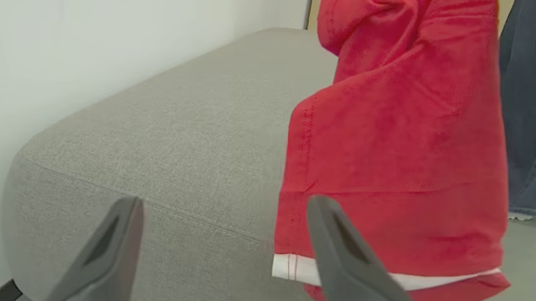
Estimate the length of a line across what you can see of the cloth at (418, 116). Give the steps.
True span ≈ 12.8 cm
Edges: (292, 118), (500, 116)
Apparent span = √((500 - 292)² + (118 - 116)²) = 208 px
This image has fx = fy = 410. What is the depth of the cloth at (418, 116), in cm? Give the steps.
Depth = focal length · true span / apparent span = 410 · 12.8 / 208 = 25.2 cm
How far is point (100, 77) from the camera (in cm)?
73.6
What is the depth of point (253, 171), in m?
0.469
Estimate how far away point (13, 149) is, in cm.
61.2
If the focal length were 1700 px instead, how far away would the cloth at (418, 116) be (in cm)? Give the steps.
Depth = focal length · true span / apparent span = 1700 · 12.8 / 208 = 104.6 cm
